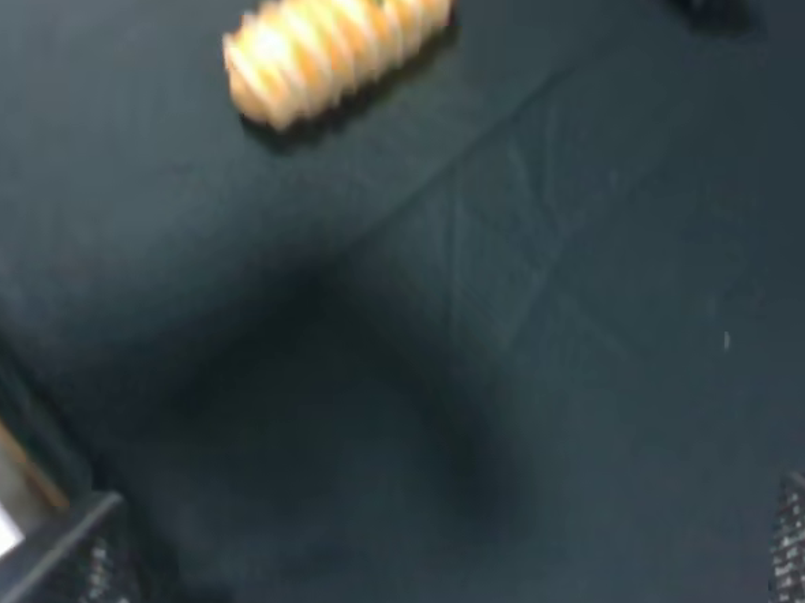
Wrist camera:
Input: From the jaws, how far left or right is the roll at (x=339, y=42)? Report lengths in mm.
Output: Best guess: 45 mm to the left.
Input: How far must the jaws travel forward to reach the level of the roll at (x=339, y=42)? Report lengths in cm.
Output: 37.8 cm from the fingertips.
